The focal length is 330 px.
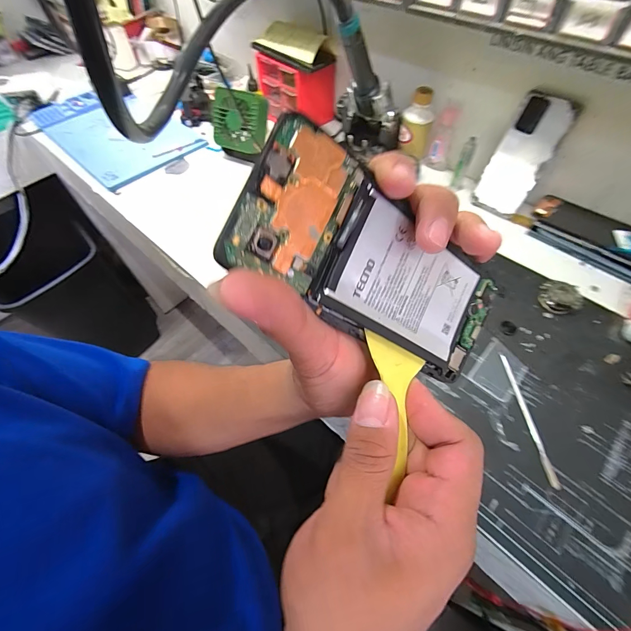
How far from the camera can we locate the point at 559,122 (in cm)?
43.6

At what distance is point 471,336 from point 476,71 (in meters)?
0.495

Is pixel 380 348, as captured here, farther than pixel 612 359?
No

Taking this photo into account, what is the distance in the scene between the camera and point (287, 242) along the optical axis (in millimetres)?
138

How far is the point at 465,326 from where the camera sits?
19.6 centimetres

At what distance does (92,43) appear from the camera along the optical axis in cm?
21.6

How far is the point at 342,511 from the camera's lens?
0.134 m

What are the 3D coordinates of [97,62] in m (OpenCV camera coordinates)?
(-0.153, -0.178, 0.229)

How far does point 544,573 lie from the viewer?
0.284 m

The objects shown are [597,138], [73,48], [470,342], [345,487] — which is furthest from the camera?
[73,48]

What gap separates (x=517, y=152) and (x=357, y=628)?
1.880ft

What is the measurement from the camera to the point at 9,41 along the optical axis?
0.861 m

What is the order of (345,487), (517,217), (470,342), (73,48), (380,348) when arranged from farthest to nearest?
1. (73,48)
2. (517,217)
3. (470,342)
4. (380,348)
5. (345,487)

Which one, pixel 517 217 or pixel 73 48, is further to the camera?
pixel 73 48

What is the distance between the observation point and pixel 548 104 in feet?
1.443

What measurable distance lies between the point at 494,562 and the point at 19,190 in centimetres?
112.3

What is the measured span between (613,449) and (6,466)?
1.627 ft

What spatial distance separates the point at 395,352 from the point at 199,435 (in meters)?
0.199

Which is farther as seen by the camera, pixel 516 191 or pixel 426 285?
pixel 516 191

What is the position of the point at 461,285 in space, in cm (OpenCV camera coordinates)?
(8.3, -1.7, 18.5)

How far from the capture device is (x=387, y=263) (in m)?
0.159

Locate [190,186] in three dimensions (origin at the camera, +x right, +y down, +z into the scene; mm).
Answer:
(-248, -257, 649)

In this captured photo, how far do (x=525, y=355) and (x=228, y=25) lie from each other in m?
0.849
